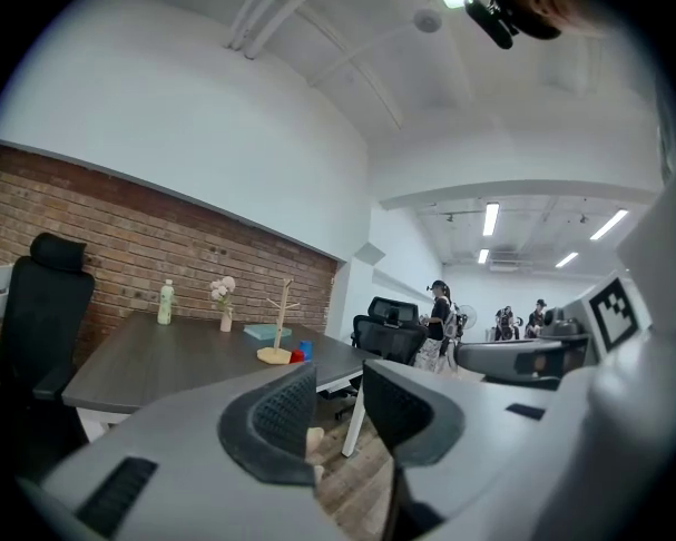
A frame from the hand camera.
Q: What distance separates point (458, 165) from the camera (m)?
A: 1.23 metres
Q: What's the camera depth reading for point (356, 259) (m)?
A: 1.70 metres
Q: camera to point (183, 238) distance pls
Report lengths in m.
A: 0.78 metres
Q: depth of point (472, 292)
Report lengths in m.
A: 4.56 metres
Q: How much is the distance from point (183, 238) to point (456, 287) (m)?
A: 6.44 metres
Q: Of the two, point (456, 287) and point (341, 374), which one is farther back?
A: point (456, 287)
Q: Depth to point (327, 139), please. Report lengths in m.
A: 1.44 metres
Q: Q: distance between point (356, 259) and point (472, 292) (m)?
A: 5.10 metres
